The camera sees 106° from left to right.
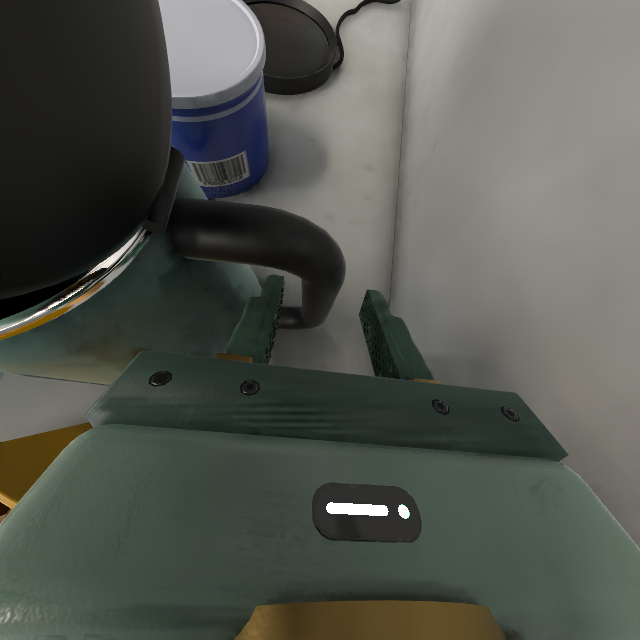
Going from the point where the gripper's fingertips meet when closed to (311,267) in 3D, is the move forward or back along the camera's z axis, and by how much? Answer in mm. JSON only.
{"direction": "back", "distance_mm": 52}

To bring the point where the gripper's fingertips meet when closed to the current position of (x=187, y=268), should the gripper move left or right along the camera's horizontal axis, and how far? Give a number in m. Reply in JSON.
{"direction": "left", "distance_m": 0.060}

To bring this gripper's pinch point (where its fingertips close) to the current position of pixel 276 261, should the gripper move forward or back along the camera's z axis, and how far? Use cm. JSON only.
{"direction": "back", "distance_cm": 5.7}

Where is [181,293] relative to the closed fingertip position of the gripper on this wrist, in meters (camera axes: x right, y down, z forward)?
(-0.064, 0.003, -0.046)

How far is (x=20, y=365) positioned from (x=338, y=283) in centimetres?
12.5

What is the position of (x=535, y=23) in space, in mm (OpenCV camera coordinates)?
(132, -181, 145)

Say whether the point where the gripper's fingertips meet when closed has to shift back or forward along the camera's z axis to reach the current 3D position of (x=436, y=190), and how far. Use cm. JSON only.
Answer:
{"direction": "forward", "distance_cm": 8.0}

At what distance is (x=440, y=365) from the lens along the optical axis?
0.180 meters

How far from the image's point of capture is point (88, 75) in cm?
4.5

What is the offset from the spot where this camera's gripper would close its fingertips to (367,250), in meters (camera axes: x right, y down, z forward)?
(0.060, -0.076, 0.160)

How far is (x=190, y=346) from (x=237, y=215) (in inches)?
3.41

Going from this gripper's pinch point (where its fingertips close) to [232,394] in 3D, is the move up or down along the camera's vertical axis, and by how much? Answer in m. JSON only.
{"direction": "down", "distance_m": 0.033}

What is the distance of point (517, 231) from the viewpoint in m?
0.133

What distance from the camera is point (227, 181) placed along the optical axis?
0.915 ft

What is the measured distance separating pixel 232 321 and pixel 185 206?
0.091 metres

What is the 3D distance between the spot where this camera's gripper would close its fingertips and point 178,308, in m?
0.080

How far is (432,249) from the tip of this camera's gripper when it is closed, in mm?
132

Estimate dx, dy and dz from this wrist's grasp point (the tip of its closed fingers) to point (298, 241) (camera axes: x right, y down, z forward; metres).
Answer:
(-0.011, -0.015, -0.060)

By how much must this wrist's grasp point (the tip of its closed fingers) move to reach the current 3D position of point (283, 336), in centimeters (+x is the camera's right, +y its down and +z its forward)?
(-4.4, 3.4, 11.9)

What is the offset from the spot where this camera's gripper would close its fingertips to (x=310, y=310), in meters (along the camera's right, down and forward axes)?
(-0.009, 0.009, 0.010)
